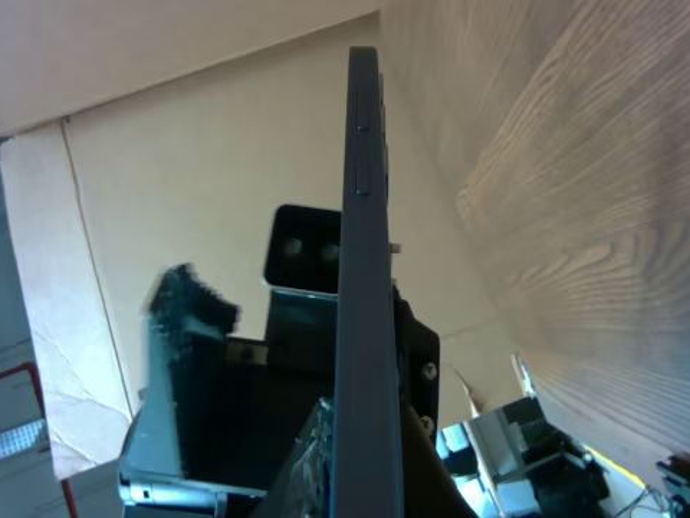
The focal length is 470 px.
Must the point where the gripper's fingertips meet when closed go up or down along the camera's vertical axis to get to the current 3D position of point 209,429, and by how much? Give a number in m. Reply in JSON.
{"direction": "down", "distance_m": 0.029}

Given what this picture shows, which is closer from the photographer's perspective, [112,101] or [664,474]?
[664,474]

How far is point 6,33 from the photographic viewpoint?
2.186ft

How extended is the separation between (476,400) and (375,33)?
741mm

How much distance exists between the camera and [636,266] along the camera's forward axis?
35.9 cm

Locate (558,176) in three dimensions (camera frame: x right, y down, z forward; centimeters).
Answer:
(20.3, -7.9, 42.9)

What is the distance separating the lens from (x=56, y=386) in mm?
878

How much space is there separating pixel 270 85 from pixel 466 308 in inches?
22.80

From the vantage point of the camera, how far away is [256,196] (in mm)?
908

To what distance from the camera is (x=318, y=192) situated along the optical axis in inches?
35.40

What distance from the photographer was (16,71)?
73.8 cm

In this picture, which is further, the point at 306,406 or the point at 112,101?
the point at 112,101

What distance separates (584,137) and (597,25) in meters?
0.090

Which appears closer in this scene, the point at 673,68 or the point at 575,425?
the point at 673,68

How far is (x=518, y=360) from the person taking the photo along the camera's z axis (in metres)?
0.830

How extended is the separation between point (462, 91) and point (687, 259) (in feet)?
1.246

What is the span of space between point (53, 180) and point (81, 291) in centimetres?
22.8

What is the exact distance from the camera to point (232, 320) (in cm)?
18.6

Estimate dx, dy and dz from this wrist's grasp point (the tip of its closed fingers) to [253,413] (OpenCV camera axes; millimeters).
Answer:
(-43, 27, 93)

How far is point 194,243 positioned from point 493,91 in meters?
0.620

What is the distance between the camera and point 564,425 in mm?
707

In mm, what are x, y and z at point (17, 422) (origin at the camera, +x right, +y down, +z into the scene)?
(-1428, 715, 2142)

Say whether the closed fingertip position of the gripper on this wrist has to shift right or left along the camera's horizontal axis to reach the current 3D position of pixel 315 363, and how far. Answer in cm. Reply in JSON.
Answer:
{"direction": "left", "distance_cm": 1.9}

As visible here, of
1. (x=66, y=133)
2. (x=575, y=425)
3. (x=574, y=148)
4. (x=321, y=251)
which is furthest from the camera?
(x=66, y=133)

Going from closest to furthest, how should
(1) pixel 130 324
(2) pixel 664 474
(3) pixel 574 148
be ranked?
(3) pixel 574 148 < (2) pixel 664 474 < (1) pixel 130 324

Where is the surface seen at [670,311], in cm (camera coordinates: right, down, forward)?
(24.8, 4.0, 33.6)

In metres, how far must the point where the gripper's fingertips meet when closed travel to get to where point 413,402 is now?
0.087
